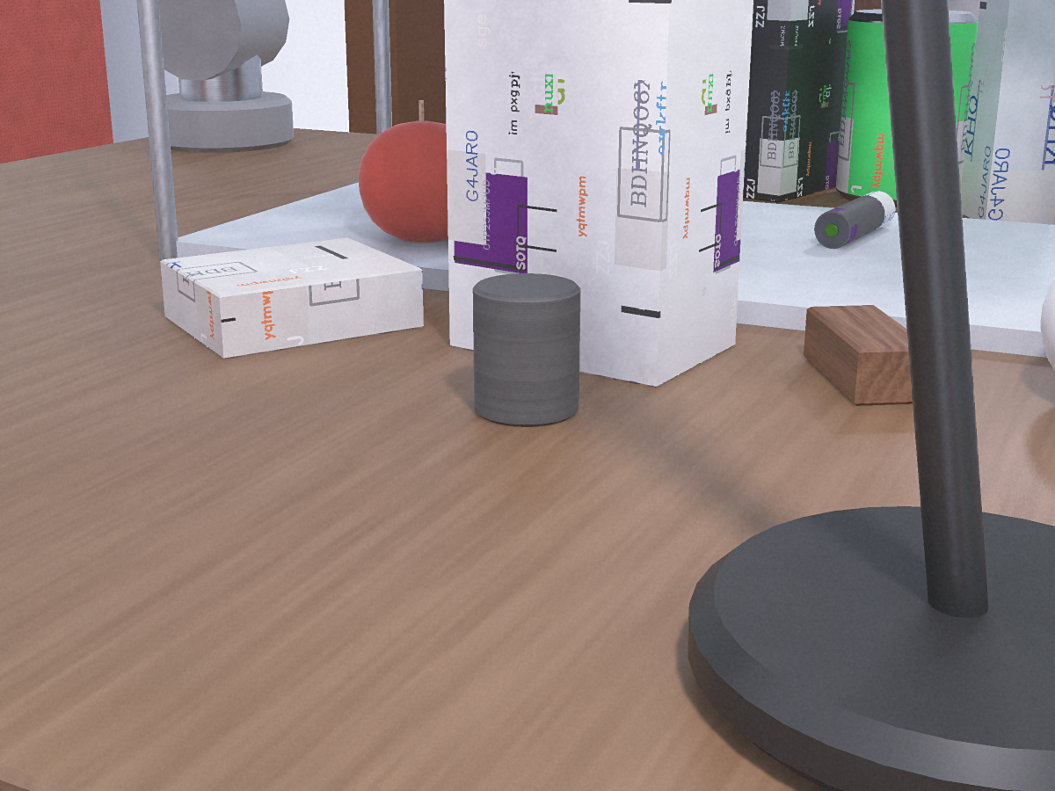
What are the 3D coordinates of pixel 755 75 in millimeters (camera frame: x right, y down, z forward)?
(135, -190, 802)

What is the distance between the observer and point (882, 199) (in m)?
0.681

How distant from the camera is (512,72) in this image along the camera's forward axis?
18.67 inches

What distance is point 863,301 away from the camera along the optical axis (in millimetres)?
554

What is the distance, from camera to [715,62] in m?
0.468

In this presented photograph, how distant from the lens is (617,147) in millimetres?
459

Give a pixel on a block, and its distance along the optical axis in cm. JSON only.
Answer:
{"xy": [860, 352], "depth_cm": 45.1}

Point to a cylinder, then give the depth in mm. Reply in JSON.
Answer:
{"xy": [527, 349], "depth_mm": 428}

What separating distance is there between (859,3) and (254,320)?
3573 mm

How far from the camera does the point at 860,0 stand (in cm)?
375.9

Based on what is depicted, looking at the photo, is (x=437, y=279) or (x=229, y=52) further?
(x=229, y=52)

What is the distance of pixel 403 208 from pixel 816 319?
0.221 m

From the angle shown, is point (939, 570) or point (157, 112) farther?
point (157, 112)

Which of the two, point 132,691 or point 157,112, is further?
point 157,112

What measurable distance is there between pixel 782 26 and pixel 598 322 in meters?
0.375

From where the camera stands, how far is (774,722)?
9.87 inches

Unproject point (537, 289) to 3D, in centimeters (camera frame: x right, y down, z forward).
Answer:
(0.3, -3.4, 43.4)

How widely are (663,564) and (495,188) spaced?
0.644 ft

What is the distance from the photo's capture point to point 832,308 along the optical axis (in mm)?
500
